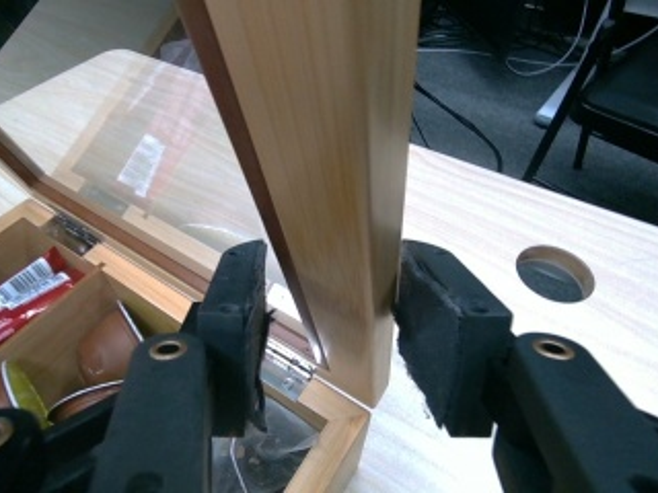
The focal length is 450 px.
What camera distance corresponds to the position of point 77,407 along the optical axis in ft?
0.625

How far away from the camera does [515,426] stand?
0.069m

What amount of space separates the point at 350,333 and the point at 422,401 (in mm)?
165

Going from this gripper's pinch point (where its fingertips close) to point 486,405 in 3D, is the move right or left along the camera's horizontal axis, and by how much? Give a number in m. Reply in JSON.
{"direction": "right", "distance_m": 0.026}

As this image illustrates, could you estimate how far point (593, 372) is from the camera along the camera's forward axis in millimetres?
64

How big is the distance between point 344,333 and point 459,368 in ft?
0.142

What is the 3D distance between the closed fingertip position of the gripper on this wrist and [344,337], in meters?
0.018

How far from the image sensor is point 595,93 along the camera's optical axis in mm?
901

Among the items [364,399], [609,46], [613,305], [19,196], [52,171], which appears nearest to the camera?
[364,399]

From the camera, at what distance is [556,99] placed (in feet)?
5.148

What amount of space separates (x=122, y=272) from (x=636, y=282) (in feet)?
1.070

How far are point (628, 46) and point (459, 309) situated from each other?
78.86 inches

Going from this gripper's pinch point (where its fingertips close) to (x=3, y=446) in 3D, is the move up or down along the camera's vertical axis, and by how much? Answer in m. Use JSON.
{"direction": "down", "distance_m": 0.017}

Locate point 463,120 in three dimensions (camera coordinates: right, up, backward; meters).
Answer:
(0.448, 0.425, -1.536)

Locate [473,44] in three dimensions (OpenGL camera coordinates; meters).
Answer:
(0.600, 0.846, -1.908)

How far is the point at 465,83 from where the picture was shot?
5.588ft

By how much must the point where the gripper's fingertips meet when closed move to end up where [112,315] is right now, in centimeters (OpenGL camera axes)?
(-11.1, -2.9, -10.7)

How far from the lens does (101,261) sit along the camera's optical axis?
218 mm

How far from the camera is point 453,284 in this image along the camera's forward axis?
8.2 cm

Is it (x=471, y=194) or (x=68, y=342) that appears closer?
(x=68, y=342)

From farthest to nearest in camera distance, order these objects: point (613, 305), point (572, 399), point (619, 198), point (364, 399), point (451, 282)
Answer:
point (619, 198), point (613, 305), point (364, 399), point (451, 282), point (572, 399)

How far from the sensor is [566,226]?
1.151ft

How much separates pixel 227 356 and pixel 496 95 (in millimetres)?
1781

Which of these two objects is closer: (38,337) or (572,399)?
(572,399)

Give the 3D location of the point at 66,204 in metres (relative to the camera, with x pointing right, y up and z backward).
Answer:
(-0.149, 0.024, -0.241)

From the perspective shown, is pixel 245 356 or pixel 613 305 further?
pixel 613 305

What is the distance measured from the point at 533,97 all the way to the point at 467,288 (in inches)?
70.54
